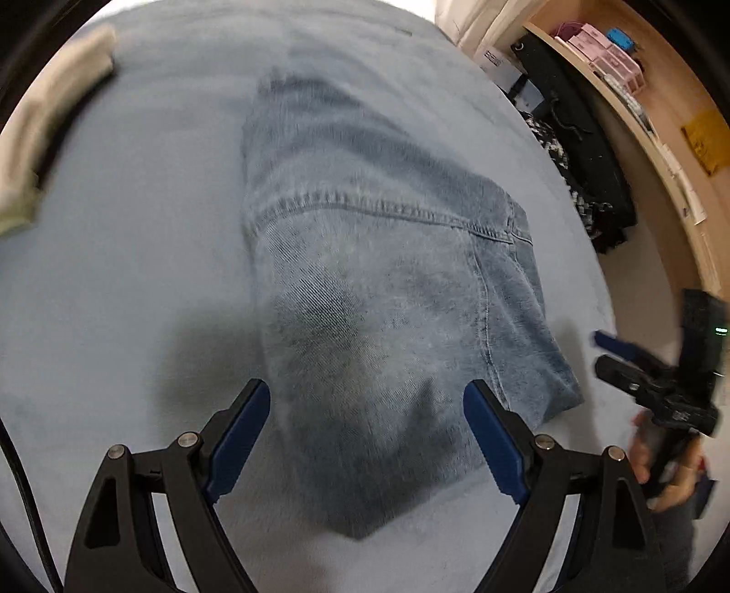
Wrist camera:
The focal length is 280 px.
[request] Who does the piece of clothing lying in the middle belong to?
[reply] I can't tell who owns it from the photo.
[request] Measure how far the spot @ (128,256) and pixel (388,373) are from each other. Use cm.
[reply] 20.7
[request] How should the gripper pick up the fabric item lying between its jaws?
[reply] Pinch a fold of the cloth firmly between the jaws and lift it slowly so it doesn't slip out.
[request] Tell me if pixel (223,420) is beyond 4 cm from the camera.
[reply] Yes.
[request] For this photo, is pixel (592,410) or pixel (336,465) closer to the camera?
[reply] pixel (336,465)
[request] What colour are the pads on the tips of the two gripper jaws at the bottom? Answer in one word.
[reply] Blue
